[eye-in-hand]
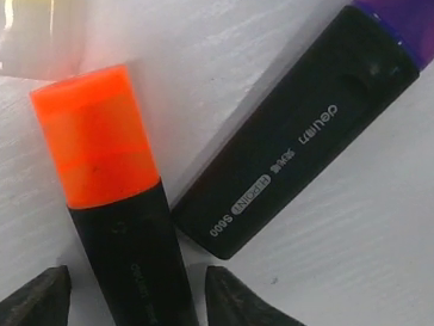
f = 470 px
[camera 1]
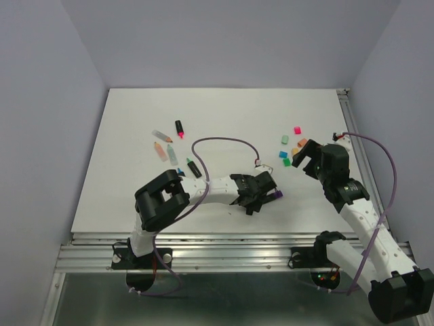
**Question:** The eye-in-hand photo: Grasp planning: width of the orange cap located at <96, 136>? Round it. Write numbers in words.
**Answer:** one inch

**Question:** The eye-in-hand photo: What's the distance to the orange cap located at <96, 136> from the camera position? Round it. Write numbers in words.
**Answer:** five inches

